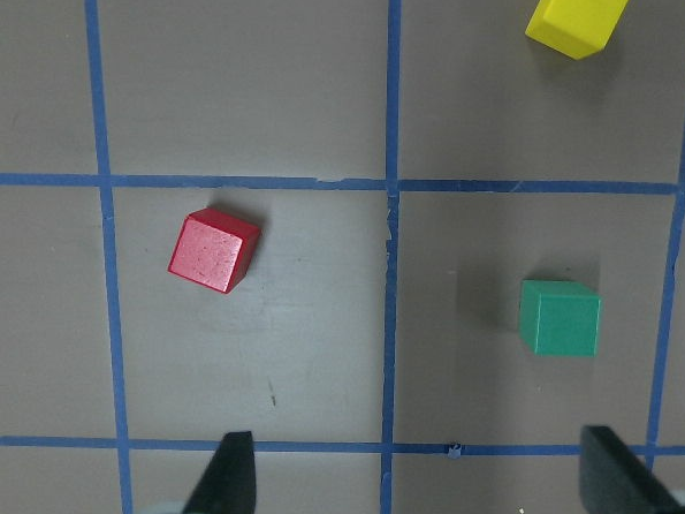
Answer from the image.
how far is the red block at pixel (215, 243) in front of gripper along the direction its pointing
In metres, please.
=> Estimated 0.254 metres.
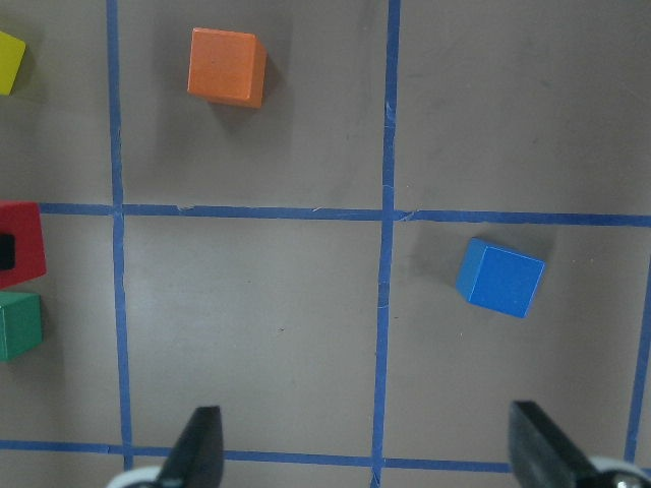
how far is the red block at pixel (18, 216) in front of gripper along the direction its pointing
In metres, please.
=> Estimated 0.143 metres.
